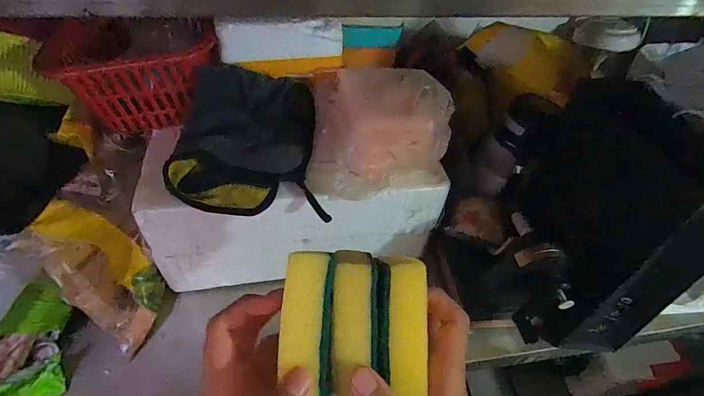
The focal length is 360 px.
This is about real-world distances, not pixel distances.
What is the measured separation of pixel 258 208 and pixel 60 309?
0.278m

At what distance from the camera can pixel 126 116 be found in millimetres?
416

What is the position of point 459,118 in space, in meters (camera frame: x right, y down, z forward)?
(0.168, -0.124, 0.570)

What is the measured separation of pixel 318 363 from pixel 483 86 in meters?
0.476

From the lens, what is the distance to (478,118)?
0.552 metres

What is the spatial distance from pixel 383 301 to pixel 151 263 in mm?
333

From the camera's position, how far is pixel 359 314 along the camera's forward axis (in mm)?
218

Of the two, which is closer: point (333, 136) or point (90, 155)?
point (333, 136)

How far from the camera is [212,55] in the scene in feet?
1.309

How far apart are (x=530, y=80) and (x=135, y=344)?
598mm

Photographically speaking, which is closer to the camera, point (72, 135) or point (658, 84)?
point (658, 84)

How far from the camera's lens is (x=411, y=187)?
16.60 inches

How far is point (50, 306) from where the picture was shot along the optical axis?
0.421 meters

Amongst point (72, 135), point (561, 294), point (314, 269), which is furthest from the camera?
point (72, 135)

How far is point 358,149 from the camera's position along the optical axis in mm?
378

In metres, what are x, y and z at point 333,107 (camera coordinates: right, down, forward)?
(-0.022, -0.105, 0.422)

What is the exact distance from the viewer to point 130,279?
42.3cm

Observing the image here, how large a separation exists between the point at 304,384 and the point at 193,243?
0.274 metres

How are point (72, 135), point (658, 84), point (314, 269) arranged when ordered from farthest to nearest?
1. point (72, 135)
2. point (658, 84)
3. point (314, 269)

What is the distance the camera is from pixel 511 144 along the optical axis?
519 mm

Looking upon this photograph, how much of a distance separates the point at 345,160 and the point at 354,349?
0.212 metres

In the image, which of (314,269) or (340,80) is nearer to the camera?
(314,269)

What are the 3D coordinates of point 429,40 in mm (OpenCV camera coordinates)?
(120, -243, 563)
